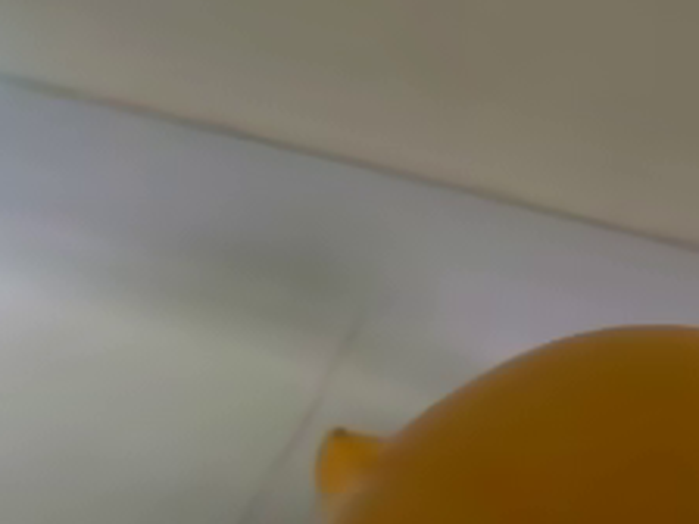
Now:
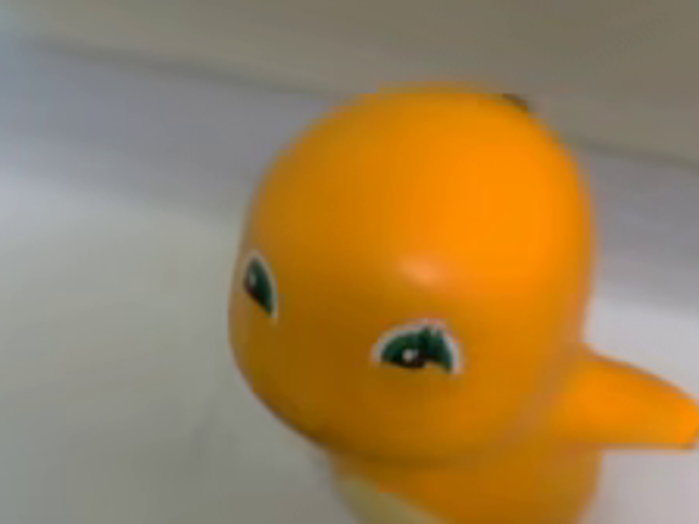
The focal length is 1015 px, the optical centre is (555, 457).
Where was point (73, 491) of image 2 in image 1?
out of view
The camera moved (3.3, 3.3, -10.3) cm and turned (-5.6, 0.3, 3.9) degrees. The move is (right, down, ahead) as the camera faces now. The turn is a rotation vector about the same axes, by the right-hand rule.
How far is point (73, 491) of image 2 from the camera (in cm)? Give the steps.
Match in image 1: out of view, so can't triangulate
Depth ≈ 27.7 cm
